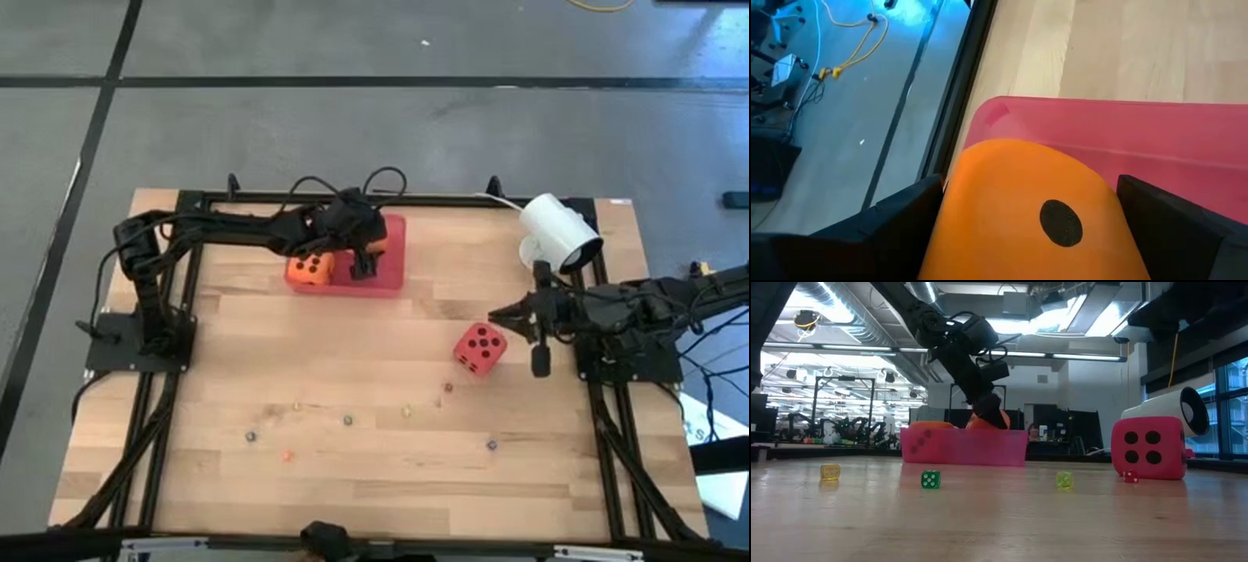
Question: how much do we shift the wrist sideways to center the fingers on the orange die at <1022, 214>
Answer: left: 0.3 centimetres

